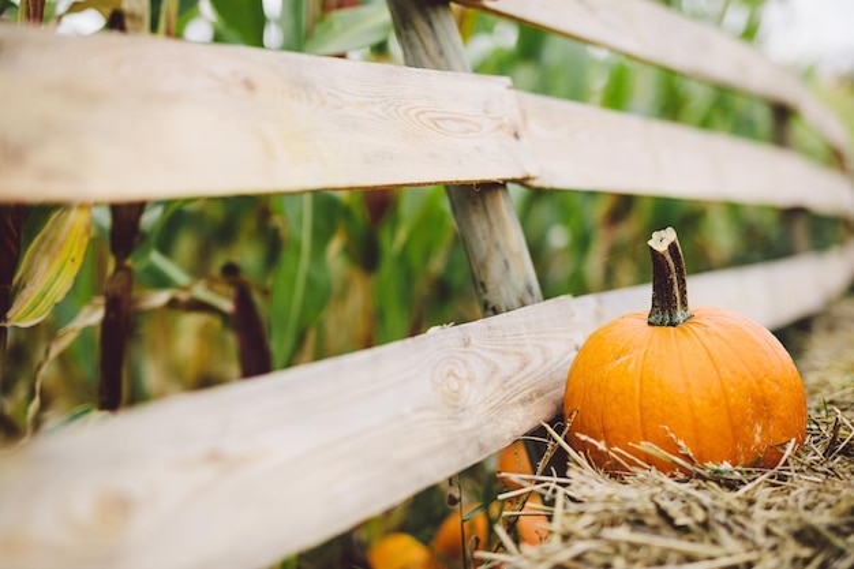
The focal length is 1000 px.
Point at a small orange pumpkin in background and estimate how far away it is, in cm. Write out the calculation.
Pixel: (684, 381)
Endpoints: (575, 362), (804, 403)
Apparent size = √((804 - 575)² + (403 - 362)²) = 233 px
True size ≈ 19.1 cm
Depth = focal length · true size / apparent size = 1000 · 19.1 / 233 = 82.0 cm
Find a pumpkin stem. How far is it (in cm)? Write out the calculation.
Pixel: (667, 280)
Endpoints: (665, 229), (670, 325)
Apparent size = √((670 - 665)² + (325 - 229)²) = 96 px
True size ≈ 8.2 cm
Depth = focal length · true size / apparent size = 1000 · 8.2 / 96 = 85.4 cm
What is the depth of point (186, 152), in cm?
66.4
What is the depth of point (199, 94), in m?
0.678
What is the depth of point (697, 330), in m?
0.836
